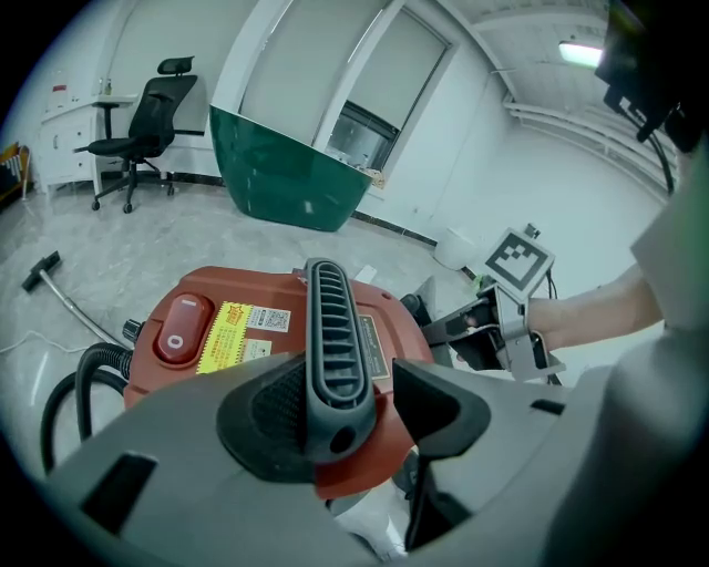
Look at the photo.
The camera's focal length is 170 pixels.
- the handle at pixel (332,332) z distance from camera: 0.10 metres
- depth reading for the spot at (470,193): 2.04 metres
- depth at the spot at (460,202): 2.13 metres
